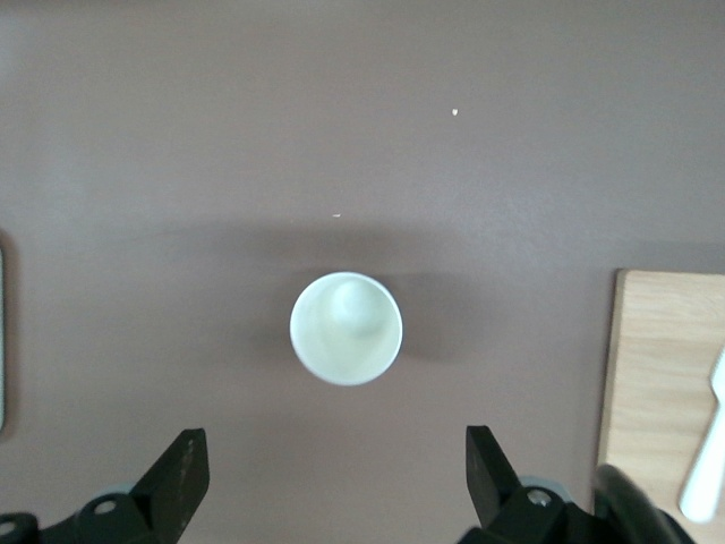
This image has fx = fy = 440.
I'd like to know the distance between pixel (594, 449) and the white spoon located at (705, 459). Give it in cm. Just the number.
8
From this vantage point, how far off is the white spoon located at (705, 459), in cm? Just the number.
34
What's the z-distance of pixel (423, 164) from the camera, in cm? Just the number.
36
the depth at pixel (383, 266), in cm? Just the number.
37
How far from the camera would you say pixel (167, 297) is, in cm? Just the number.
40
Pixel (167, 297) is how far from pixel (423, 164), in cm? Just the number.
25
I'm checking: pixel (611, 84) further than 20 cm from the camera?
yes
